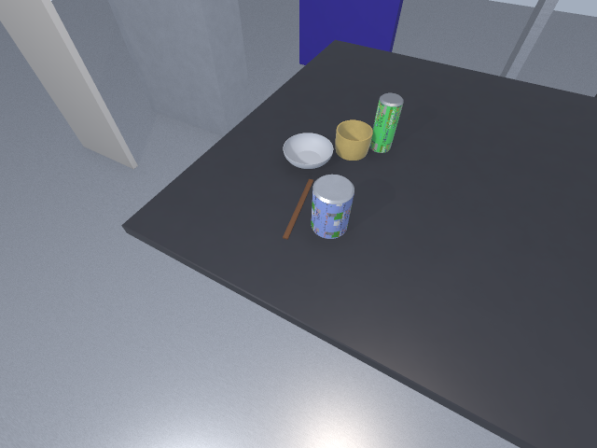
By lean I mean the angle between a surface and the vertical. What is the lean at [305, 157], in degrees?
90 deg

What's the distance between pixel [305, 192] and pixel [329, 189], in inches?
5.8 in

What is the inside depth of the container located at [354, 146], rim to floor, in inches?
2.0 in

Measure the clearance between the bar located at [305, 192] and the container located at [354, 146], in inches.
4.2 in

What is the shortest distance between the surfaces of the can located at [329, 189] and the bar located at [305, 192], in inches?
1.2 in

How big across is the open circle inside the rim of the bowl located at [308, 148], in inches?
4.6 in

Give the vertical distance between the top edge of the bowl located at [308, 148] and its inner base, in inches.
1.3 in

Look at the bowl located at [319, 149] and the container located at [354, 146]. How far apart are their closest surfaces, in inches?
0.6 in

